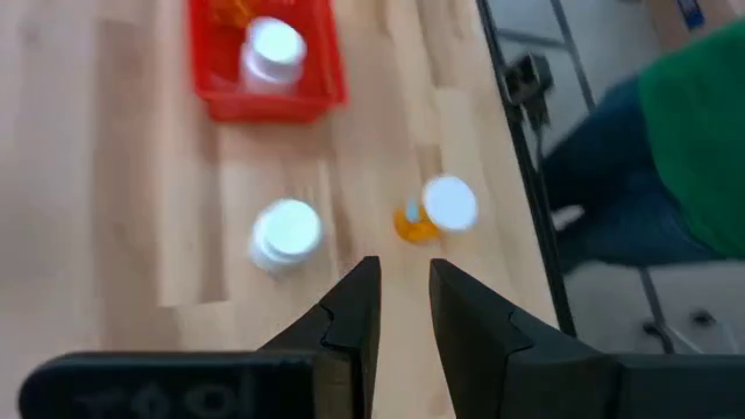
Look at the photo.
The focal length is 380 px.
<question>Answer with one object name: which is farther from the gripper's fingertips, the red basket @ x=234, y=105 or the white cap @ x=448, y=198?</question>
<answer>The red basket.</answer>
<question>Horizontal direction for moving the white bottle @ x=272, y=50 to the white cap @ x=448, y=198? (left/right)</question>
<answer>Right.</answer>
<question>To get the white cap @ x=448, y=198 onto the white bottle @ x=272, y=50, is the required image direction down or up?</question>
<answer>Up.</answer>
